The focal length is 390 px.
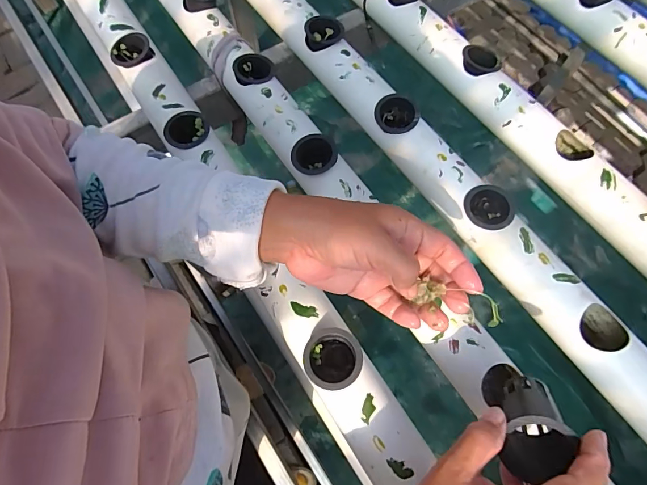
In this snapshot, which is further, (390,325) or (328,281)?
(390,325)

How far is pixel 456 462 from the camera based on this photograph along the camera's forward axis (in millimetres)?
256

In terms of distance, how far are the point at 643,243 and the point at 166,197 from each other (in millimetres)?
481

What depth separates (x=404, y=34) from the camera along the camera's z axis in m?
0.54

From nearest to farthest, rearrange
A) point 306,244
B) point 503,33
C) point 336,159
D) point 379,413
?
point 306,244 < point 379,413 < point 336,159 < point 503,33

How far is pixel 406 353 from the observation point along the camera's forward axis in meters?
1.32

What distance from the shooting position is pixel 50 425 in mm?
186

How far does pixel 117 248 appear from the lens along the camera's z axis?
0.30m

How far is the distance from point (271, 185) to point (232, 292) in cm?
108.7

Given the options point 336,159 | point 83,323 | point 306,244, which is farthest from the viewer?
point 336,159

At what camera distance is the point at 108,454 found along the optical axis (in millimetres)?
210

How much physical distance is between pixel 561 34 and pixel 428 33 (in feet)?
5.81

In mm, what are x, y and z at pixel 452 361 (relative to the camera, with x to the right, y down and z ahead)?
(121, 112, 375)

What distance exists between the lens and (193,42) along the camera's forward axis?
0.53 metres

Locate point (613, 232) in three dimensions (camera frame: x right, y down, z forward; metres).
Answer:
(0.325, -0.012, 0.443)

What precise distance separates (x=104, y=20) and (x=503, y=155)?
1.46 m

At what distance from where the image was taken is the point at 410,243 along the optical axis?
0.28 meters

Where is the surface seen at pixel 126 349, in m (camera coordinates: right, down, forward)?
(-0.120, 0.065, 0.240)

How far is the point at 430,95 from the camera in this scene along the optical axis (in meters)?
1.58

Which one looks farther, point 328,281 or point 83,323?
point 328,281

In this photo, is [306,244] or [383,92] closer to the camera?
[306,244]

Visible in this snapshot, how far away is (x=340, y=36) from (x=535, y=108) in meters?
0.26
